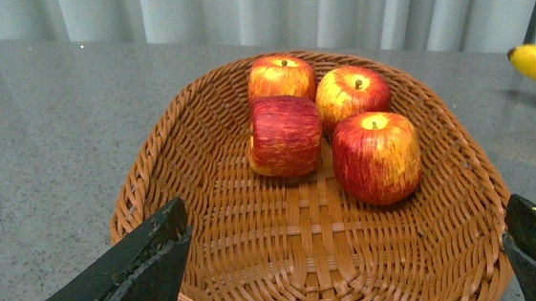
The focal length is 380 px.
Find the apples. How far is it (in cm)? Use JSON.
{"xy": [375, 157], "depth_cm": 26.2}
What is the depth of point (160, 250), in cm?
8.3
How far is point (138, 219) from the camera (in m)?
0.208
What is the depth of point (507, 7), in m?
0.617
